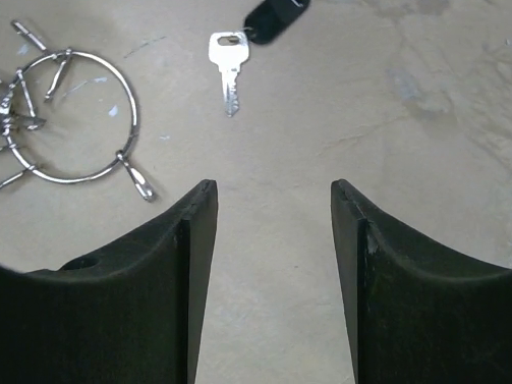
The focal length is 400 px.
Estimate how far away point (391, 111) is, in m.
0.251
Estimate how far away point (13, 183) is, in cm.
25.6
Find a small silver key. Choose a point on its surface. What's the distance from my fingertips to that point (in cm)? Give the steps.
Where the fingertips would meet: at (273, 187), depth ≈ 15.0 cm
Small silver key: at (227, 47), depth ≈ 25.2 cm
Ahead = object depth − fingertip depth = 25.2 − 15.0 = 10.2 cm
Right of the fingertips ≈ -3.0 cm
Down from the fingertips ≈ -7.7 cm
Total distance = √(ahead² + right² + down²) = √(10.2² + (-3.0)² + (-7.7)²) = 13.1 cm
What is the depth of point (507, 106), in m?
0.249
